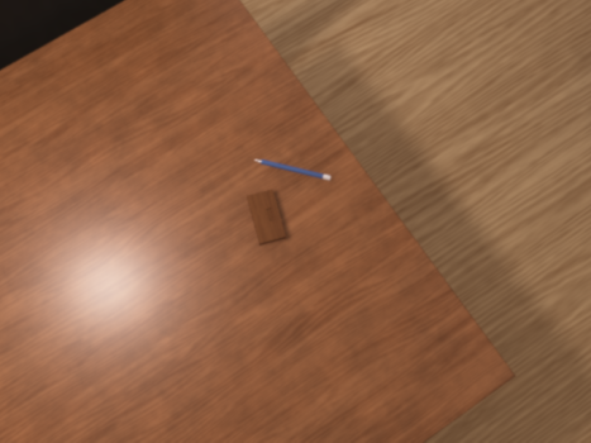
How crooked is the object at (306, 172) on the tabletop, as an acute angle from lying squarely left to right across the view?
14 deg.
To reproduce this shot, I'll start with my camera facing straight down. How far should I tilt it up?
13 deg.
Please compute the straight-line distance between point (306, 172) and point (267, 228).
11 centimetres.
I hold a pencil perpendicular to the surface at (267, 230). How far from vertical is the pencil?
0 deg.
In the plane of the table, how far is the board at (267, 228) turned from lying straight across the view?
74 deg.
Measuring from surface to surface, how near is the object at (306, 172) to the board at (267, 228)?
4 centimetres.
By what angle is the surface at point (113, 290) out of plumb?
90 deg.
